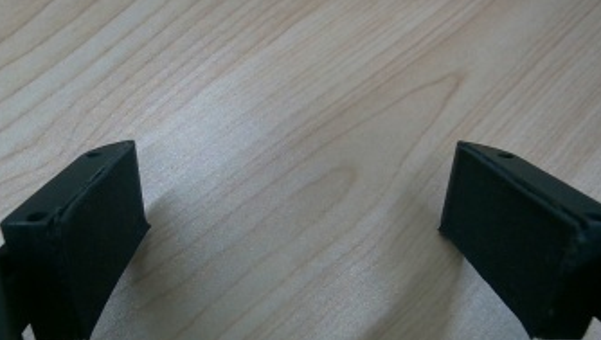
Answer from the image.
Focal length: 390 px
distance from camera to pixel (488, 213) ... 8.4 centimetres
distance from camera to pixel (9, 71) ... 11.6 centimetres
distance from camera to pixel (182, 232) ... 10.0 centimetres
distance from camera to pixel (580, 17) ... 14.6 centimetres
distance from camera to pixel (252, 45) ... 12.8 centimetres
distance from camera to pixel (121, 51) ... 12.3 centimetres
